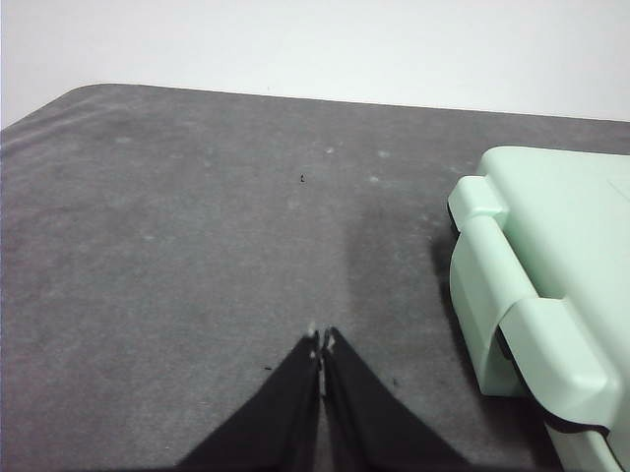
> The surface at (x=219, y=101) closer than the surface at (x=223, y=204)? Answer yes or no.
No.
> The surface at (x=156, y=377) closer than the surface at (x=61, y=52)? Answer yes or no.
Yes.
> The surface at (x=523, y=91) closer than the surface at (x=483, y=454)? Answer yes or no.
No.
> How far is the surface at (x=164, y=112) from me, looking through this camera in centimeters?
59.1
